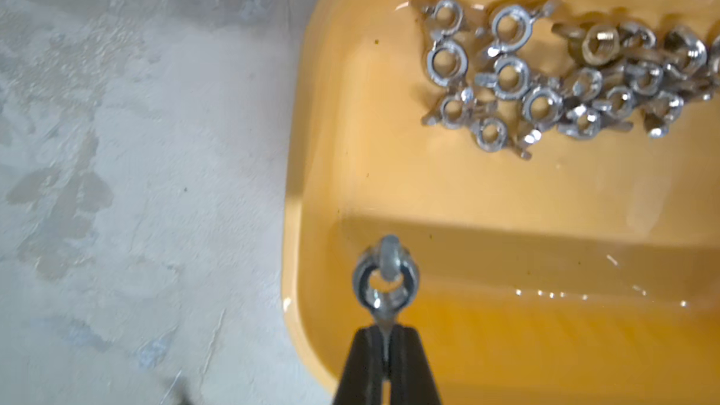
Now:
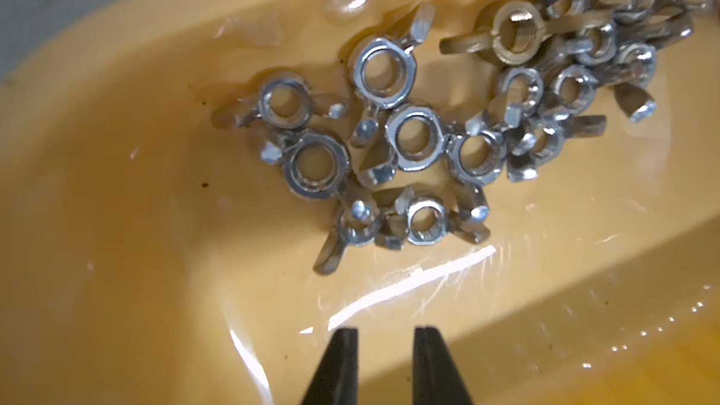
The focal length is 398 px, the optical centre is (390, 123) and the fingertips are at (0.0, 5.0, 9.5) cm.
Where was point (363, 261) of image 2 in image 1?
[443, 140]
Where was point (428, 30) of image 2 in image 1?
[547, 17]
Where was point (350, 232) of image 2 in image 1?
[445, 115]
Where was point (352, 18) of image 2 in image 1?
out of view
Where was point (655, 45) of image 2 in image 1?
[683, 98]
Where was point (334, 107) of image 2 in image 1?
[473, 34]
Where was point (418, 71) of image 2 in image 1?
[529, 39]
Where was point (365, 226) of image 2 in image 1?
[458, 115]
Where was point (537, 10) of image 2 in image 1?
[618, 37]
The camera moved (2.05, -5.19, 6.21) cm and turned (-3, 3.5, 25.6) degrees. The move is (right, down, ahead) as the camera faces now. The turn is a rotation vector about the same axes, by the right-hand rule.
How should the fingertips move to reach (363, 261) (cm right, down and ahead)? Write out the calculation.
Same point in image 1: (443, 140)
Lens distortion: small
Without the rotation = (443, 140) rotated by (3, -3.5, -25.6) degrees = (417, 101)
Shift in y = 101 - 261 = -160 px
Pixels from centre = 101 - 123 = -22 px
Depth = (focal length · move down - pixels from centre · move ahead) / shift = (398 · (-5.19) - (-22) · 6.21) / (-160) = (-2065.62 - (-136.62)) / (-160) = -1929 / (-160) = 12.1 cm
Right of the camera ≈ -0.8 cm
Down from the camera ≈ 3.9 cm
Offset = (right, down, depth) - fingertips = (-0.8, 3.9, 12.1) - (0.0, 5.0, 9.5) = (-0.8, -1.1, 2.6) cm
Between the fingers? no
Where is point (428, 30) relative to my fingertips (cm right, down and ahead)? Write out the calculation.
Same point in image 1: (547, 17)
Lens distortion: small
Without the rotation = (547, 17) rotated by (3, -3.5, -25.6) degrees = (458, -56)
Shift in y = -56 - 30 = -86 px
Pixels from centre = -56 - 123 = -179 px
Depth = (focal length · move down - pixels from centre · move ahead) / shift = (398 · (-5.19) - (-179) · 6.21) / (-86) = (-2065.62 - (-1111.59)) / (-86) = -954.03 / (-86) = 11.1 cm
Right of the camera ≈ 1.1 cm
Down from the camera ≈ -2.4 cm
Offset = (right, down, depth) - fingertips = (1.1, -2.4, 11.1) - (0.0, 5.0, 9.5) = (1.1, -7.4, 1.6) cm
Between the fingers? no
